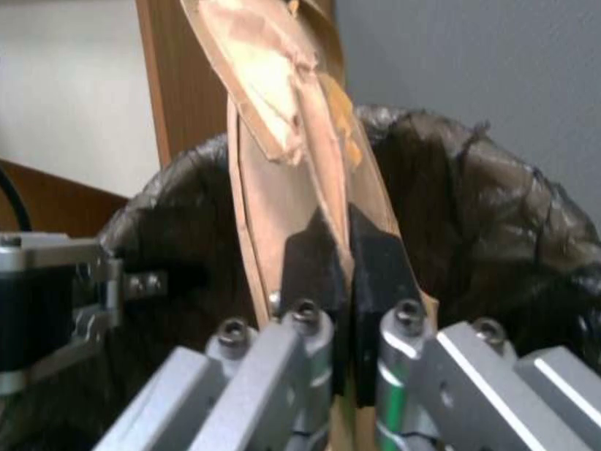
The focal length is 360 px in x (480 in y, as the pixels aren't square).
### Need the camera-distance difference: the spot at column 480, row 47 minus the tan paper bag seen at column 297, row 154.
Approximately 26.4 cm.

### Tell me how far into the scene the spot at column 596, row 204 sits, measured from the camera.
Approximately 38.8 cm.

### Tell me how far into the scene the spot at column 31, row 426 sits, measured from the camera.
Approximately 15.5 cm.

